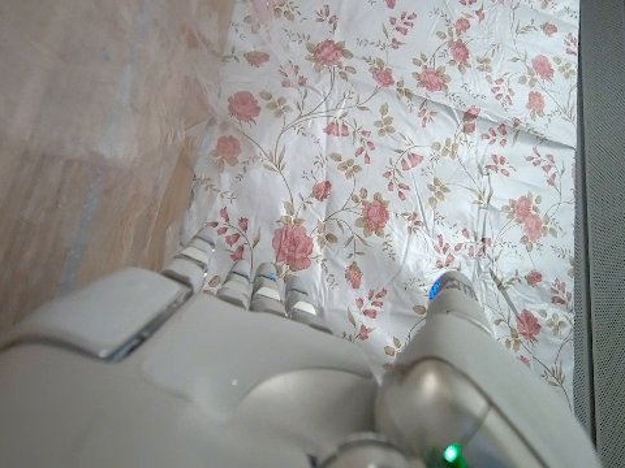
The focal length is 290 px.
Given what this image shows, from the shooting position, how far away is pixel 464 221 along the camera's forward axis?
63.8 centimetres

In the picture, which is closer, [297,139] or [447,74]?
[297,139]

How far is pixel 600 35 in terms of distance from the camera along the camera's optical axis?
1.431 m

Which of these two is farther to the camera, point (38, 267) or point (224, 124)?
point (224, 124)

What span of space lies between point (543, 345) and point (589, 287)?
903 millimetres

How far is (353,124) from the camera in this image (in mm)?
628

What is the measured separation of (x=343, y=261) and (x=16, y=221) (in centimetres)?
46.7

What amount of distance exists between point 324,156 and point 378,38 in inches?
11.30

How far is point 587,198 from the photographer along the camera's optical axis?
132.9cm

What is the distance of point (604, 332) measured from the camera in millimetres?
1169

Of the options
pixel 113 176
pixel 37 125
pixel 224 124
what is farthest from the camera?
pixel 224 124

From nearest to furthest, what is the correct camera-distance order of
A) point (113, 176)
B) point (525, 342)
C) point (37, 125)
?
point (37, 125) → point (113, 176) → point (525, 342)

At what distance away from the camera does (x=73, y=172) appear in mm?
208

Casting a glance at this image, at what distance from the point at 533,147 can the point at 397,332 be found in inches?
21.11

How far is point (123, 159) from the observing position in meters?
0.269

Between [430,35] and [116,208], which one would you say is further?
[430,35]

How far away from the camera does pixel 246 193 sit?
54.8 cm

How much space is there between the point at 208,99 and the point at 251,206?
185 millimetres

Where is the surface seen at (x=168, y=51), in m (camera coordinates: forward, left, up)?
(0.329, 0.162, 0.190)

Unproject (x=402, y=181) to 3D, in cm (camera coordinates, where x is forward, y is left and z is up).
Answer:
(62.9, -19.4, 10.4)

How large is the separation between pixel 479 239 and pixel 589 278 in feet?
3.402

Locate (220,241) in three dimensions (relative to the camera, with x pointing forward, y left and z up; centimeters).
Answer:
(52.8, 16.9, -1.3)

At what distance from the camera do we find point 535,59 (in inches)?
29.23
